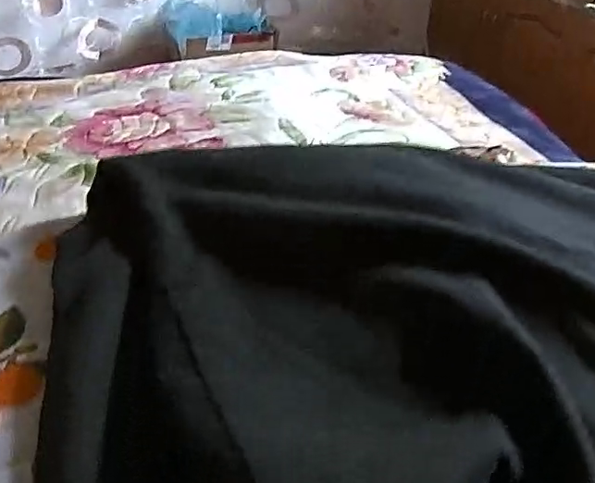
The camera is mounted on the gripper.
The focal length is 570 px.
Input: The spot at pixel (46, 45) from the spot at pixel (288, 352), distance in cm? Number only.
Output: 183.0
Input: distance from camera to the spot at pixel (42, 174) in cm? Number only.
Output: 82.7
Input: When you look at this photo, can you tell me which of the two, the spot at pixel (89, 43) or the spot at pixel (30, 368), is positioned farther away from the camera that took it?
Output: spot at pixel (89, 43)
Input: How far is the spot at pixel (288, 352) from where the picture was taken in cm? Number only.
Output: 16.1
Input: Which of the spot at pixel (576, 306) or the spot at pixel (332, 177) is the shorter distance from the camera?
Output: spot at pixel (576, 306)
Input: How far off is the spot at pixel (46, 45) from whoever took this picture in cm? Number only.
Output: 165.8
